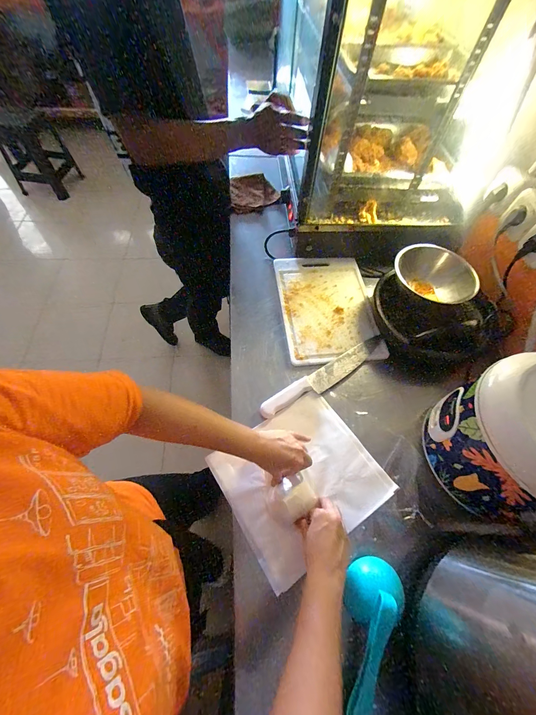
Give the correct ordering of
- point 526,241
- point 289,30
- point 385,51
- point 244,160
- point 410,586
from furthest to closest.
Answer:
point 244,160, point 289,30, point 385,51, point 526,241, point 410,586

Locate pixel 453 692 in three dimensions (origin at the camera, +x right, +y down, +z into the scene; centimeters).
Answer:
(23.9, 43.1, 36.7)

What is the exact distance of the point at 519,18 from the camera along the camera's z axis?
0.464m

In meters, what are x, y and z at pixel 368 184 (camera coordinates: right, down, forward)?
(0.245, -0.422, 0.694)

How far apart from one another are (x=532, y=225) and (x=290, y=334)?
52.5 centimetres

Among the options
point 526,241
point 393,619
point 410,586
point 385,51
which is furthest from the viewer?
point 385,51

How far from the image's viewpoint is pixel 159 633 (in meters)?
0.258

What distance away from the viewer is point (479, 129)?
1.946 ft

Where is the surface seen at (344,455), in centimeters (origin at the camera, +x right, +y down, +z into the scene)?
(15.1, 19.6, 56.8)

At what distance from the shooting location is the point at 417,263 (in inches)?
27.87

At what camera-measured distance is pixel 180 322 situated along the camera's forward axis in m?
1.506

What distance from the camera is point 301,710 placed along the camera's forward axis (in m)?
0.266

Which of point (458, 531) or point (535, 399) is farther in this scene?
point (458, 531)

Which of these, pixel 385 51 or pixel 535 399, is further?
pixel 385 51

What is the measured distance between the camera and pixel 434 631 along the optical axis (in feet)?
1.346

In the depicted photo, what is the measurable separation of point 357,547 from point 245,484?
0.228 m

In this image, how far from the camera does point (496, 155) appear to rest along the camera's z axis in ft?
2.139

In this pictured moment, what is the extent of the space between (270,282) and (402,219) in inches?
15.14

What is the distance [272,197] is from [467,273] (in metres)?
0.633

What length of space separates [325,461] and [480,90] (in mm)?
768

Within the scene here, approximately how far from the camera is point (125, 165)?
0.785 meters

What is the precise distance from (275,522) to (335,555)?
0.440 ft

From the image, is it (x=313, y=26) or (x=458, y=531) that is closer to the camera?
(x=458, y=531)
